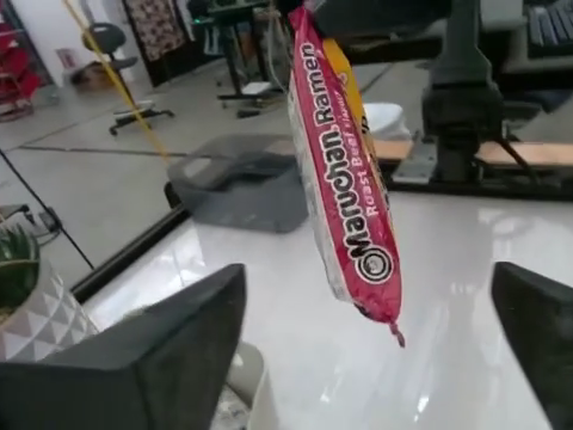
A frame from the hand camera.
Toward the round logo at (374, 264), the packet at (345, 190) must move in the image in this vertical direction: down.
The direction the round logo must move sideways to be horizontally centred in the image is left.
